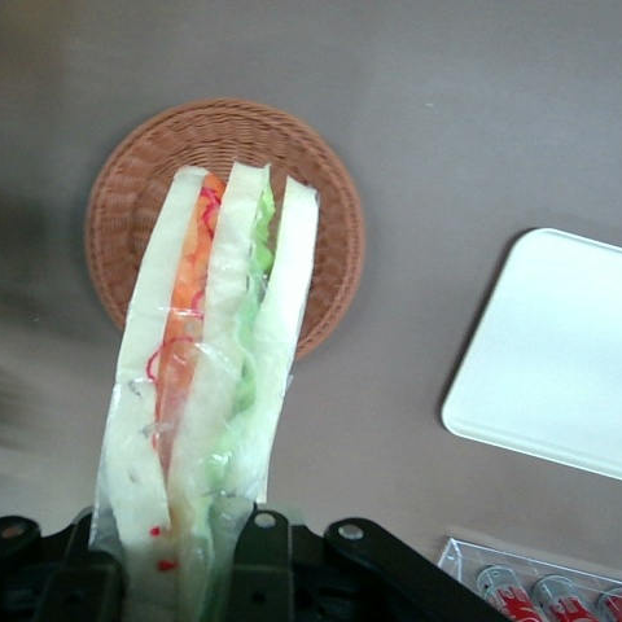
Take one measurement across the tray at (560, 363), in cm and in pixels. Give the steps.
True span ≈ 27.0 cm
Opposite edges: (542, 458), (601, 243)
Apparent span = sqrt((601 - 542)^2 + (458 - 243)^2) = 223 px
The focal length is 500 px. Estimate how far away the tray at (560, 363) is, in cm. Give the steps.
Depth = focal length * true span / apparent span = 500 * 27.0 / 223 = 60.5 cm
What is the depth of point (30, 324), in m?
0.632
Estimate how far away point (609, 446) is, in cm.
61.9
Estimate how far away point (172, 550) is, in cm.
10.9
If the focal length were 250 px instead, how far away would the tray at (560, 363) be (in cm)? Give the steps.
Depth = focal length * true span / apparent span = 250 * 27.0 / 223 = 30.3 cm
